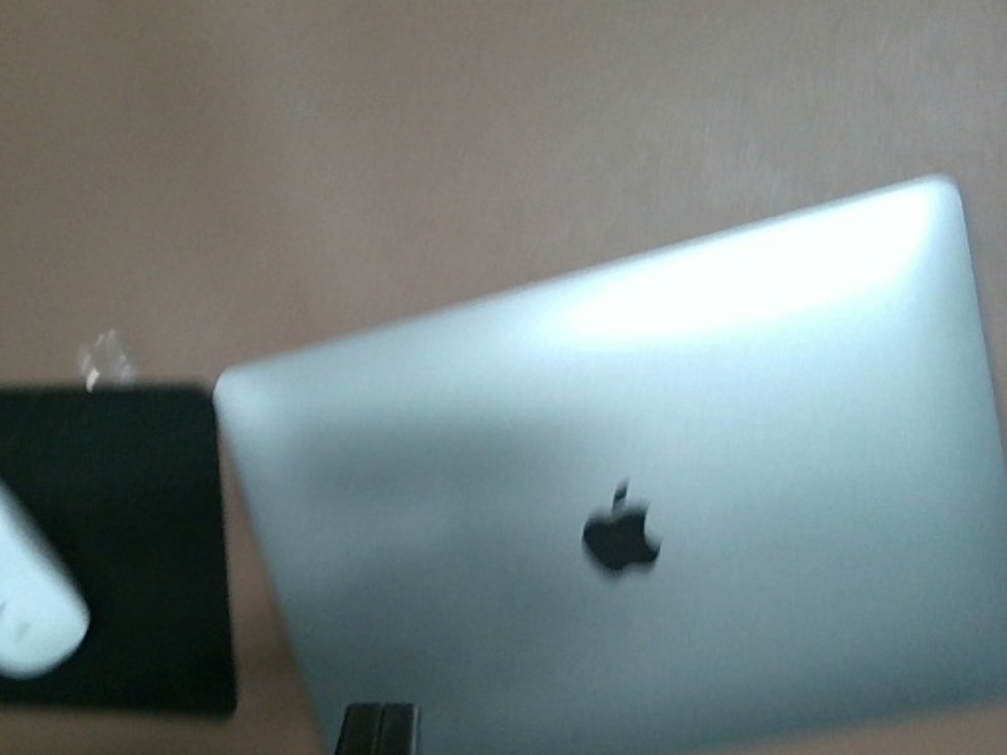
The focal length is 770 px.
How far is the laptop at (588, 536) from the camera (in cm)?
31.7
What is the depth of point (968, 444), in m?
0.30
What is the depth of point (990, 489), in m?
0.30
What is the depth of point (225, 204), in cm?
32.6
